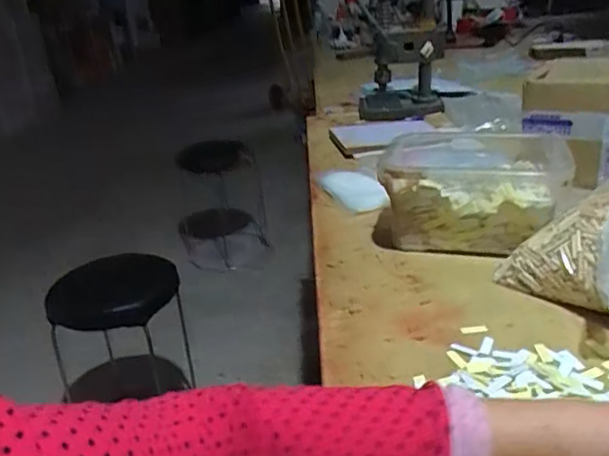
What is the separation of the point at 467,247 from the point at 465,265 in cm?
2.7

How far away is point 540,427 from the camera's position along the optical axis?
1.059ft

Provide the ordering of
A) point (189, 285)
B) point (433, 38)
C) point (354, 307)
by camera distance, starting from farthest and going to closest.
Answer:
point (189, 285)
point (433, 38)
point (354, 307)

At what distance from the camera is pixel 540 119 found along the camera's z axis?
88.2 centimetres

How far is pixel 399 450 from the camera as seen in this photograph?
31.5cm

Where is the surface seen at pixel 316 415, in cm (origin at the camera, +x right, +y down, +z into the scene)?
(0.7, 10.8, 32.2)

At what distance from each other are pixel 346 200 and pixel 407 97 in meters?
0.646

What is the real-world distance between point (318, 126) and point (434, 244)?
2.193 feet

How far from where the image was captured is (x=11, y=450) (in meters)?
0.213

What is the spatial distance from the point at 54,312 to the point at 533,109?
1.013 meters

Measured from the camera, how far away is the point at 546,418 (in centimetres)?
32.5

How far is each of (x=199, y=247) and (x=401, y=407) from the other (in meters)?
1.915

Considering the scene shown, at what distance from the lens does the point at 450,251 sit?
72.6cm

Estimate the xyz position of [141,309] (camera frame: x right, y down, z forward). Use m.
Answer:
(-0.336, 0.168, 1.148)

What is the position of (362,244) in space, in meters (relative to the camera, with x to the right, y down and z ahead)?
(0.081, 0.023, 0.776)

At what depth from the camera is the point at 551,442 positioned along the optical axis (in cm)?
32.2

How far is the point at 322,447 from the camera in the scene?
31.2 cm

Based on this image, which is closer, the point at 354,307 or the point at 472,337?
the point at 472,337

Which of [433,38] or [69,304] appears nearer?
[69,304]

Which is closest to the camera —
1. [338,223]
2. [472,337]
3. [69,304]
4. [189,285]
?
[472,337]

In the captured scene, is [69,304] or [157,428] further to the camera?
[69,304]

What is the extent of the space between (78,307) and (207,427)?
97.1cm

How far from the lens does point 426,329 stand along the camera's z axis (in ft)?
1.940
